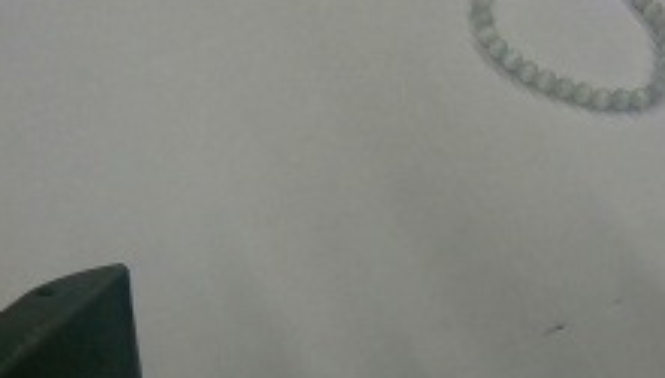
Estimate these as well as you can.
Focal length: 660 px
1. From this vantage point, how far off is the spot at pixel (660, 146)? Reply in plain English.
It's about 18.3cm away.
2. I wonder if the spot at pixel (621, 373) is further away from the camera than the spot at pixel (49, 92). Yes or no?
No
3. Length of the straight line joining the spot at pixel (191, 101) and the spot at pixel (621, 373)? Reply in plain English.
Estimated: 13.5cm.
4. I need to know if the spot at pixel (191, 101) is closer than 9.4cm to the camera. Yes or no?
No
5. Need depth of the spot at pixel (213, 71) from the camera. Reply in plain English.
I'd say 19.6cm.
